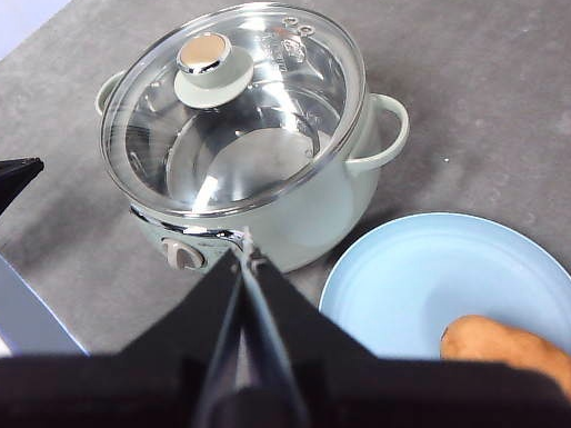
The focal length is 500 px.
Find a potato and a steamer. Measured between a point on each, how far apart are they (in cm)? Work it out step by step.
Potato: pixel (513, 352), depth ≈ 33.5 cm
Steamer: pixel (324, 197), depth ≈ 39.4 cm
Difference in the image plane ≈ 15.3 cm
Depth difference = 39.4 − 33.5 = 5.9 cm
Distance = √(difference in the image plane² + depth difference²) = √(15.3² + 5.9²) = 16.4 cm
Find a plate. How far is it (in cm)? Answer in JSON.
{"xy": [413, 274], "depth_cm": 43.5}
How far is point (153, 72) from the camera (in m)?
0.477
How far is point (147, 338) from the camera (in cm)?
8.4
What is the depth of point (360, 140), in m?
0.389
